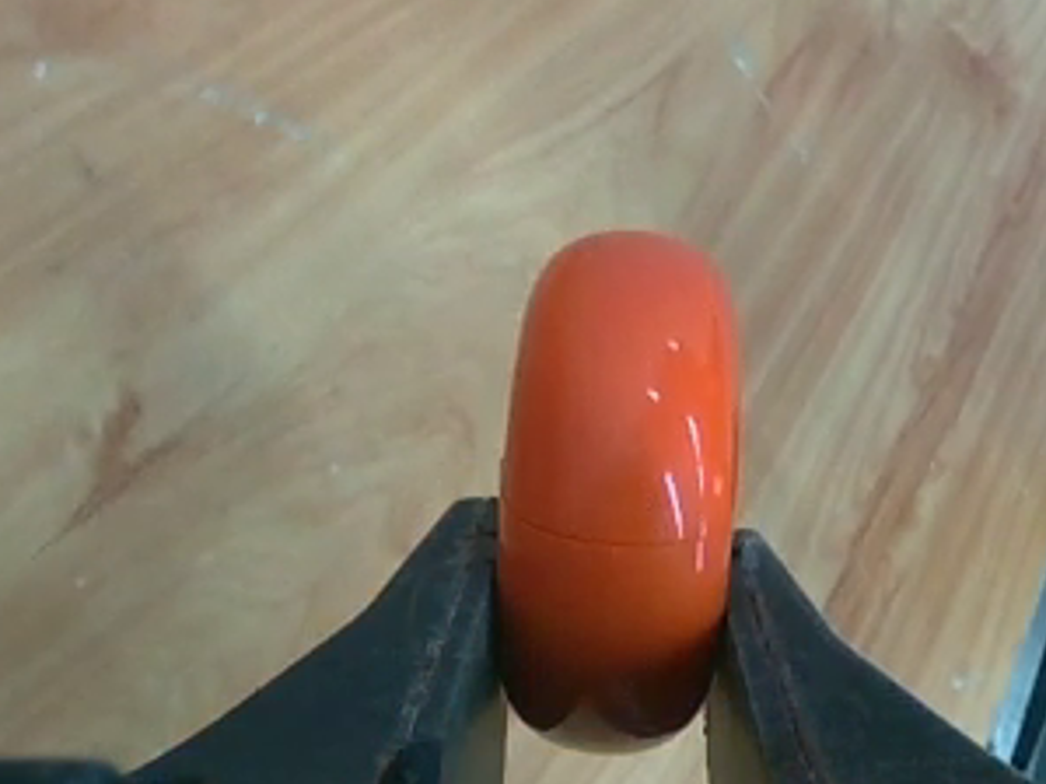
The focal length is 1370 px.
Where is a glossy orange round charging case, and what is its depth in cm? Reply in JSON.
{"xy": [617, 484], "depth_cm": 11.0}
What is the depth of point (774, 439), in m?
0.330
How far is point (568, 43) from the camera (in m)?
0.316
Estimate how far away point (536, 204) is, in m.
0.292
